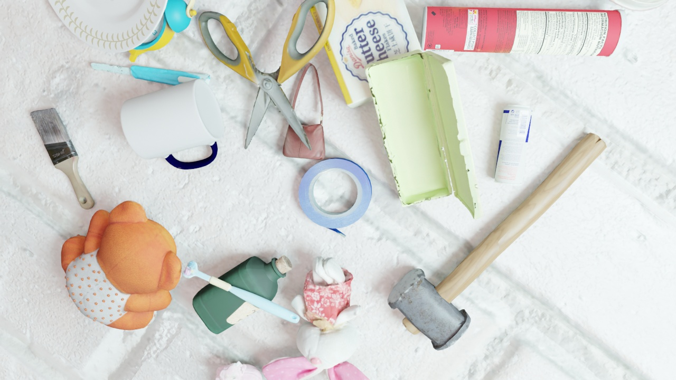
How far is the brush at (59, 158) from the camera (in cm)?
66.8
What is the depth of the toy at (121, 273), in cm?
64.5
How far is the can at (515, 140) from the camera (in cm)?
58.3
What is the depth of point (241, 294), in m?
0.607
